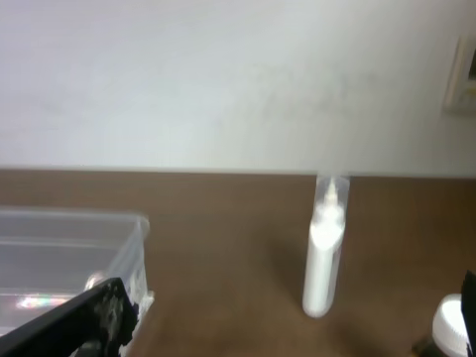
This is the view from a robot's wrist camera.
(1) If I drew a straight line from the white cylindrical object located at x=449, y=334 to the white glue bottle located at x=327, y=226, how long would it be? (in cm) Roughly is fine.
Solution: 13 centimeters
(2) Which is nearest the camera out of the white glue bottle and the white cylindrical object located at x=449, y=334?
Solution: the white cylindrical object
